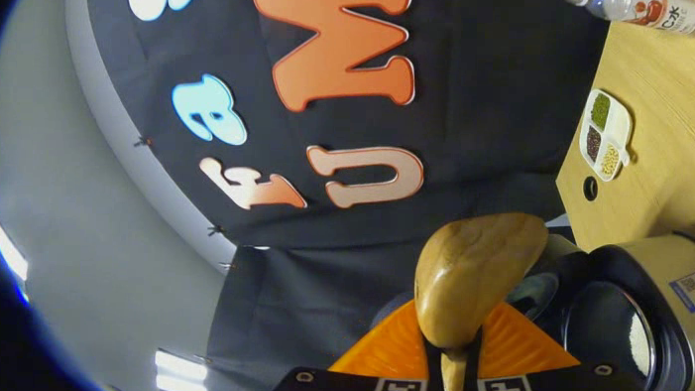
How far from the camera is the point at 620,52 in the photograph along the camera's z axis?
1.134ft

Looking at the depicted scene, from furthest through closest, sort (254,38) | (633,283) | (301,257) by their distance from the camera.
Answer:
(301,257)
(254,38)
(633,283)

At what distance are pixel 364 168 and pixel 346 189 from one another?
4.99 inches

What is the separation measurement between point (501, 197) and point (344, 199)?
1.611ft

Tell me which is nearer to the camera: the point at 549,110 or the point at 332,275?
the point at 549,110

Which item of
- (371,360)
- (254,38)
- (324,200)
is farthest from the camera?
(324,200)

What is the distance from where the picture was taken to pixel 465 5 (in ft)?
1.420

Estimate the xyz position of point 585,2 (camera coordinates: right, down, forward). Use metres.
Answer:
(0.218, -0.212, 0.189)

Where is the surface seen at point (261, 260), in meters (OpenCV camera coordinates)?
(-0.367, 0.304, 1.264)

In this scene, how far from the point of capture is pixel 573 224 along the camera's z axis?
691 mm

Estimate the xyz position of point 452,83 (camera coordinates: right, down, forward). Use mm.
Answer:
(208, -259, 589)

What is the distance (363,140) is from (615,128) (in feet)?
1.862

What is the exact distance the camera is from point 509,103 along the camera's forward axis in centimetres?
60.1

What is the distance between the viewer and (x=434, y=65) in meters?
0.558

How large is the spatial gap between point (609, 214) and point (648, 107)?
0.282m

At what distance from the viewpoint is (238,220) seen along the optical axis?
1.244 metres

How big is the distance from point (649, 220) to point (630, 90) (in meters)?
0.260

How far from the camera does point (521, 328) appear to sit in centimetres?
9.8

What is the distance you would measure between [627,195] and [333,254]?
968 millimetres

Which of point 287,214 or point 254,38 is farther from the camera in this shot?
point 287,214

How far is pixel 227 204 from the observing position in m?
1.167

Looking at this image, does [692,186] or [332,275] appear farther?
[332,275]

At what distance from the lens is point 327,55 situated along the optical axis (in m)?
0.578
